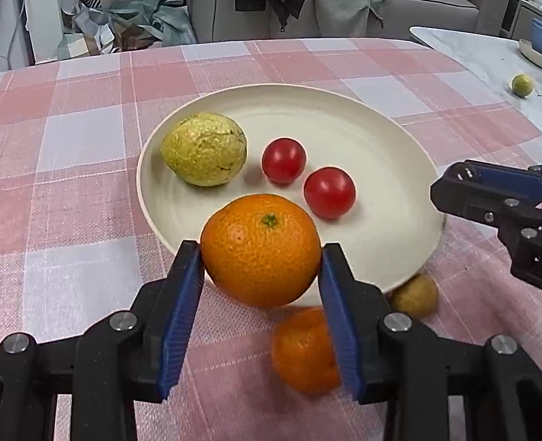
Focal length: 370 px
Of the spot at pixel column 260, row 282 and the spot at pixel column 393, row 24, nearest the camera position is the spot at pixel column 260, row 282.
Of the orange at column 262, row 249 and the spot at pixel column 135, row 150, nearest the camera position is the orange at column 262, row 249.
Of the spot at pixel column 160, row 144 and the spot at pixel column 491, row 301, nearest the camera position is the spot at pixel column 491, row 301.
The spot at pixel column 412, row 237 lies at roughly 0.258 meters from the camera.
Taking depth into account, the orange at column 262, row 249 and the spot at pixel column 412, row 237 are 0.180 meters apart.
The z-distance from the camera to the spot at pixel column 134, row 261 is 0.239 meters.
